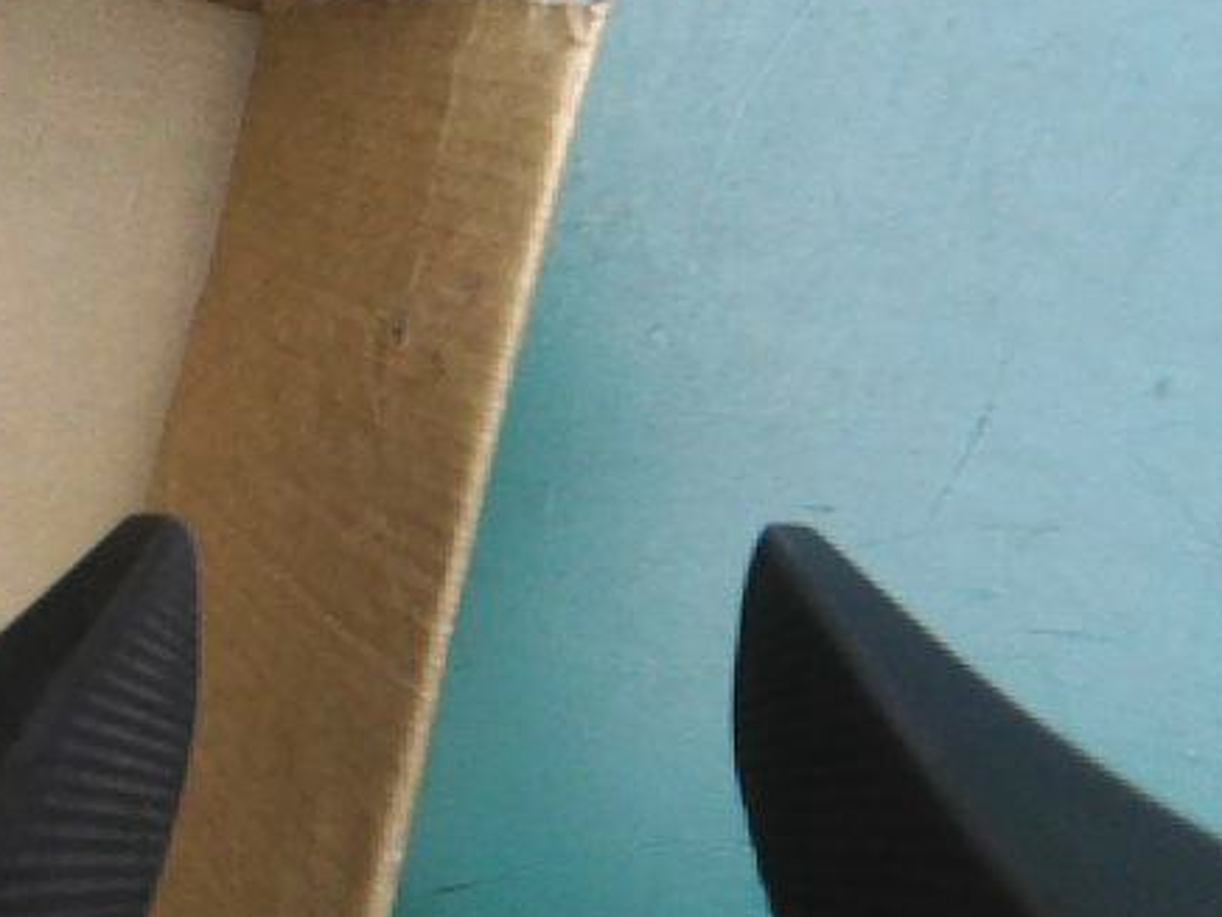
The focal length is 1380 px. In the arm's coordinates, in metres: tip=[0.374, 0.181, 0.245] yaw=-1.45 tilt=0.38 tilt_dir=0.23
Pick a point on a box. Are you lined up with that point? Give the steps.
Box: pixel (35, 186)
Going straight down, the gripper lands at: (477, 512)
Offset right in the picture ≈ -0.093 m
Offset up in the picture ≈ 0.047 m
Picture right, in the arm's axes = (cos(yaw), sin(yaw)) = (cos(-1.45), sin(-1.45)) = (0.121, -0.993)
Picture up, in the arm's axes = (-sin(yaw), cos(yaw)) = (0.993, 0.121)
Move = offset right × picture right + offset up × picture up = -0.093 × (0.121, -0.993) + 0.047 × (0.993, 0.121) = (0.035, 0.098) m
Target = tip + move = (0.374, 0.181) + (0.035, 0.098) = (0.409, 0.279) m
Distance to move = √(0.035² + 0.098²) = 0.104 m
Lined up (within 0.02 m)? 0.104 ≥ 0.02, so no
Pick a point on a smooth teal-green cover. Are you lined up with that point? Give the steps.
Smooth teal-green cover: pixel (948, 265)
Going straight down, the gripper lands at: (477, 512)
Offset right in the picture ≈ 0.094 m
Offset up in the picture ≈ 0.035 m
Picture right, in the arm's axes = (cos(yaw), sin(yaw)) = (cos(-1.45), sin(-1.45)) = (0.121, -0.993)
Picture up, in the arm's axes = (-sin(yaw), cos(yaw)) = (0.993, 0.121)
Move = offset right × picture right + offset up × picture up = 0.094 × (0.121, -0.993) + 0.035 × (0.993, 0.121) = (0.046, -0.089) m
Target = tip + move = (0.374, 0.181) + (0.046, -0.089) = (0.420, 0.092) m
Distance to move = √(0.046² + (-0.089)²) = 0.100 m
Lined up (within 0.02 m)? 0.100 ≥ 0.02, so no
